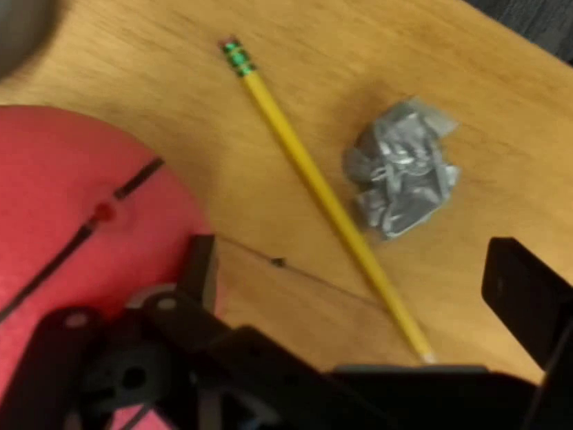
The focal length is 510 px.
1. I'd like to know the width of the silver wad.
It measures about 53 mm.
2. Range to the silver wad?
I'd say 211 mm.
